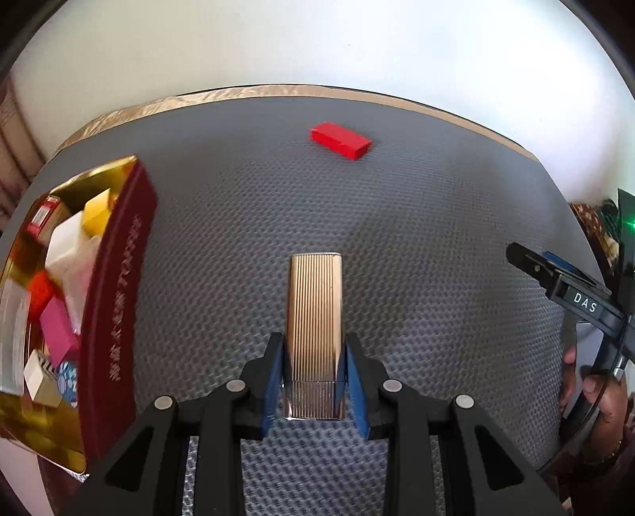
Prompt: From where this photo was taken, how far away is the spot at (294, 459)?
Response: The depth is 0.116 m.

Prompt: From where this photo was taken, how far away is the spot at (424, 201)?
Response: The depth is 0.214 m.

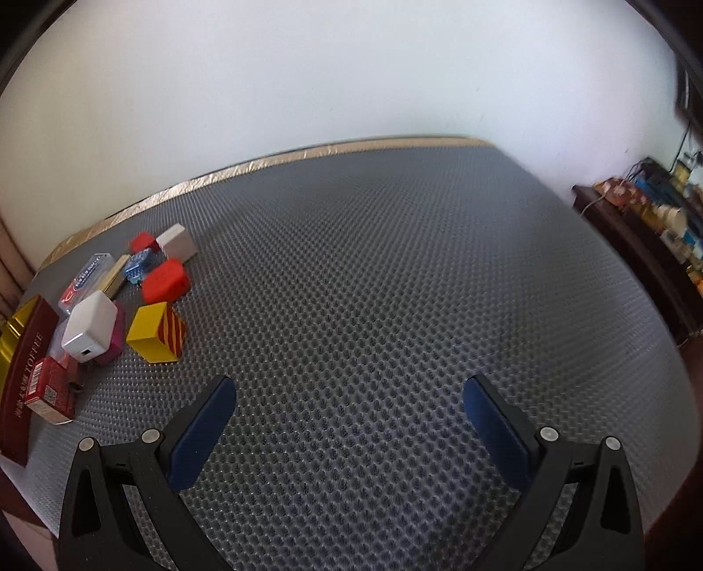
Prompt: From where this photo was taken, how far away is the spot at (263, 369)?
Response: The depth is 0.157 m.

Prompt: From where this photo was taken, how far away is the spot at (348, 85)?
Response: The depth is 0.349 m.

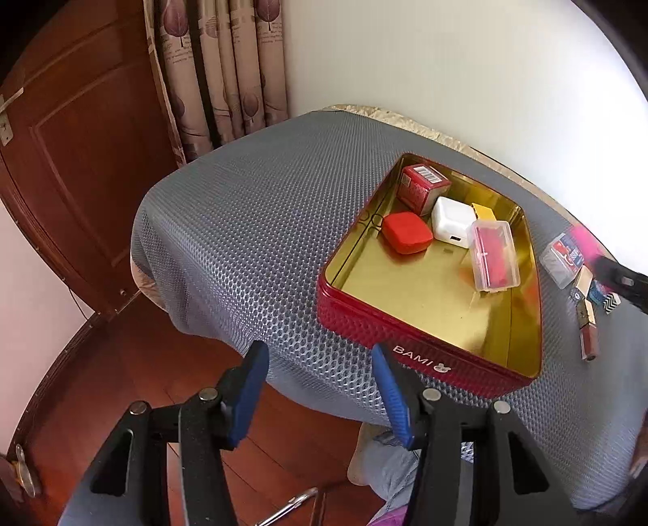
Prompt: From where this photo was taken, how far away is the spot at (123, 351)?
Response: The depth is 0.681 m.

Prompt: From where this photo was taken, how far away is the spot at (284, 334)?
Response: The depth is 0.189 m.

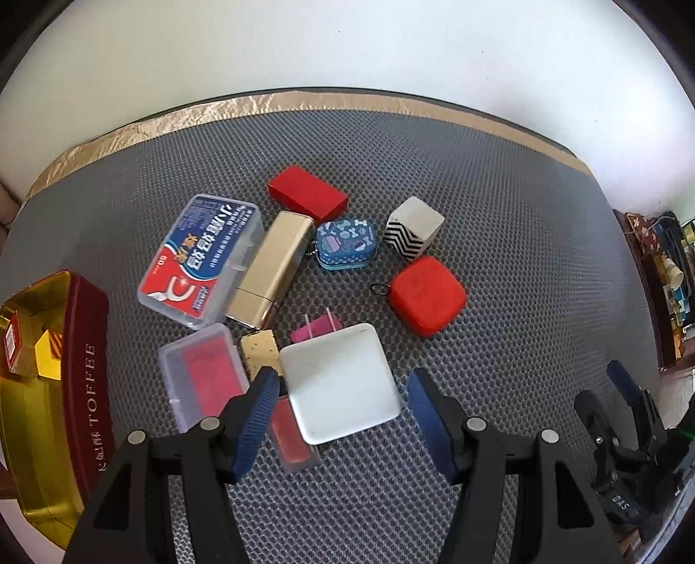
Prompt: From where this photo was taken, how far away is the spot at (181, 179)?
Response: The depth is 0.211 m.

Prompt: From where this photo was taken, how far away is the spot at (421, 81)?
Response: The depth is 0.258 m.

